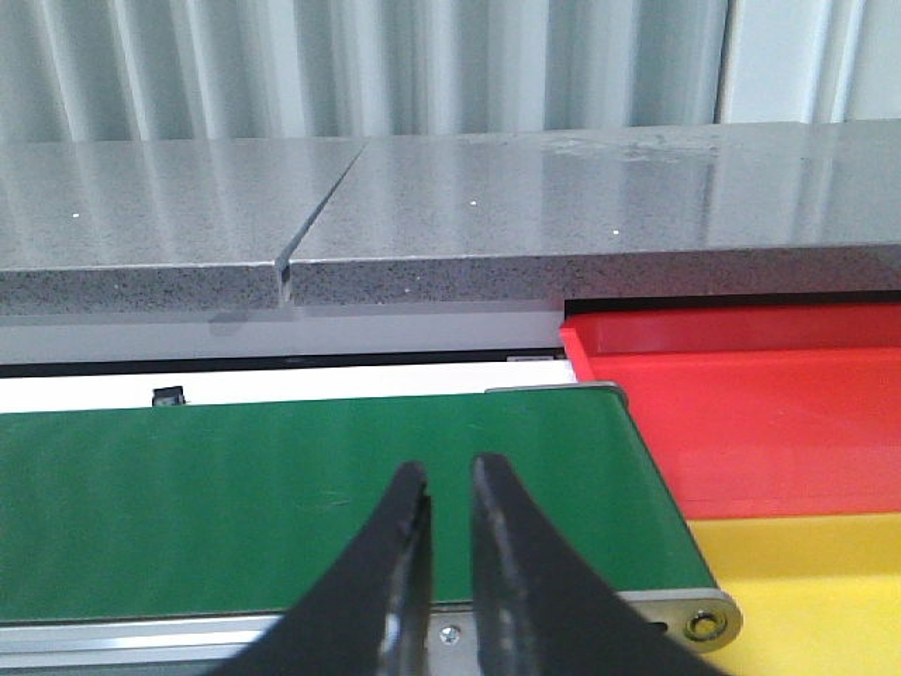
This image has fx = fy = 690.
Question: Would you be wrong to say the yellow tray at (814, 580) is in neither the centre nor the right of the picture?
Answer: yes

Question: Which side of the photo is the red tray at (765, 407) on, left or right?
Answer: right

Question: If the red tray at (765, 407) were pushed sideways toward the image's nearest edge, would it go right or left?
Answer: right

